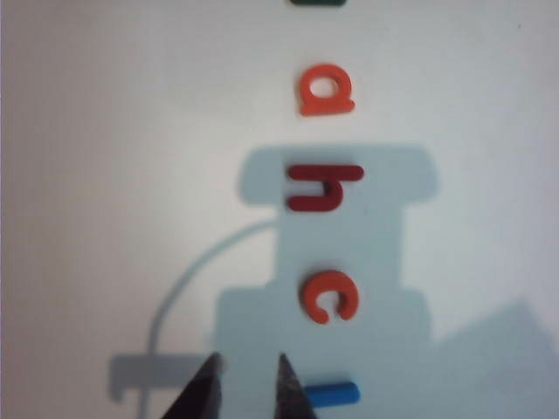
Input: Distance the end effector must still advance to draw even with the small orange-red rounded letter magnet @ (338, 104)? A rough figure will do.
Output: 11 cm
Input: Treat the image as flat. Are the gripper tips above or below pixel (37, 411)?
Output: Above
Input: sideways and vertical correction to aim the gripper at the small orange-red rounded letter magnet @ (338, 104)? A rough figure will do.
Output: Right 3 cm and up 3 cm
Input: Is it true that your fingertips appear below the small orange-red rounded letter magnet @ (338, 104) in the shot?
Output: Yes
